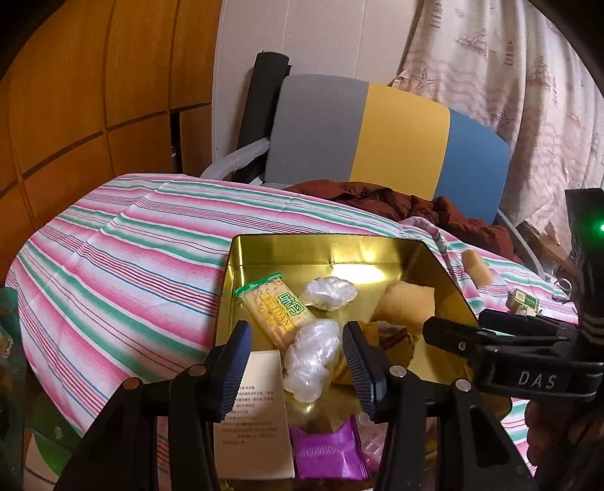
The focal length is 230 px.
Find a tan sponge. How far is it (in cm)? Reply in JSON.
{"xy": [408, 304], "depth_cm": 24.3}
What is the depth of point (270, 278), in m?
0.278
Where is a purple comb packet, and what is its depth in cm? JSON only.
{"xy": [327, 453], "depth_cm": 12.3}
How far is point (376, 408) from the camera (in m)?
0.064
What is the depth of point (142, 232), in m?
0.354
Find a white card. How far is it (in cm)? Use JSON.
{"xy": [253, 412], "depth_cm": 13.0}
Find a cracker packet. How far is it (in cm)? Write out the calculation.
Position in the image: (278, 310)
Opposite edges: (259, 325), (294, 293)
Span in pixels = √((294 - 259)² + (325 - 293)²) = 47 px
Actual span ≈ 5.2 cm
Depth = focal length × actual span / span in pixels = 230 × 5.2 / 47 = 25.4 cm
